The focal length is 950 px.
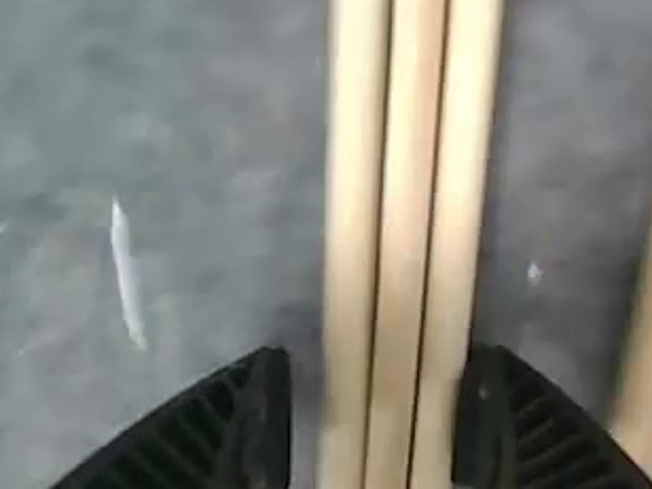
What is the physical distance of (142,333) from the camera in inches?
4.74

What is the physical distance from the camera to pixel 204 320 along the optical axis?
12.0 cm

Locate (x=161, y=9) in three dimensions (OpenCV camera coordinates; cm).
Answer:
(-1.8, -2.6, 10.7)

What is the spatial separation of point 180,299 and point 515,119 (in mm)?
46

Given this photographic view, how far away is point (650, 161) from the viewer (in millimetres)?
113

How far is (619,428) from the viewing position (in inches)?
4.82

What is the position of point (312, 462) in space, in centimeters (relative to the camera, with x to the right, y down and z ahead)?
(-0.2, 2.9, 12.7)

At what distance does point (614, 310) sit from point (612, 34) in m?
0.035

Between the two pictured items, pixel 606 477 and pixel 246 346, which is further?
pixel 246 346

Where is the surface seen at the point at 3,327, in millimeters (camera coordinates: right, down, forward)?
(-40, 10, 120)

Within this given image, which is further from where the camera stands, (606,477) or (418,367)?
(418,367)

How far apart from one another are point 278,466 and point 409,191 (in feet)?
0.117

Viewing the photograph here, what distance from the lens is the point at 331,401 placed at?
11.9 cm

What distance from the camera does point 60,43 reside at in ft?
0.356

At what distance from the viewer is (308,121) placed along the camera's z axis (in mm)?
112

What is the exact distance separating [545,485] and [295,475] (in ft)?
0.128

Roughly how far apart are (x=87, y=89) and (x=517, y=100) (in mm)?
50

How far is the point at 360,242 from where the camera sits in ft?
0.365

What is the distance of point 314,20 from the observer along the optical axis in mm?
108

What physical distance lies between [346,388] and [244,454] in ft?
0.058
